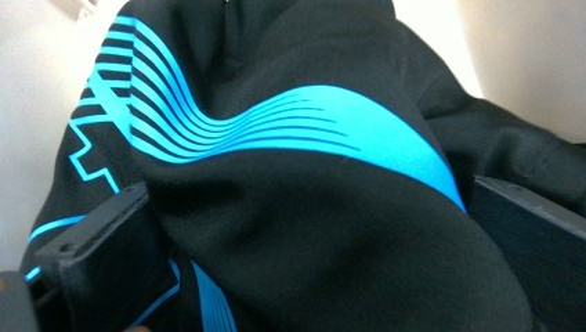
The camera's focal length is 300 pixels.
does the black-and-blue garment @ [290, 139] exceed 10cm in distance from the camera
No
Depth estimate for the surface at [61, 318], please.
5.7cm.
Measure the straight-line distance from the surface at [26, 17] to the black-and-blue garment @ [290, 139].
My estimate is 14.9cm.
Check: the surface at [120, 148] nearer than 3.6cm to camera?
No
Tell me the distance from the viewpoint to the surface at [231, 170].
The depth is 6.9cm.
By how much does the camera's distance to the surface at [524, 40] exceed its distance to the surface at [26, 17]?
My estimate is 2.5cm.
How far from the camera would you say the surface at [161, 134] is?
That's 8.1cm.
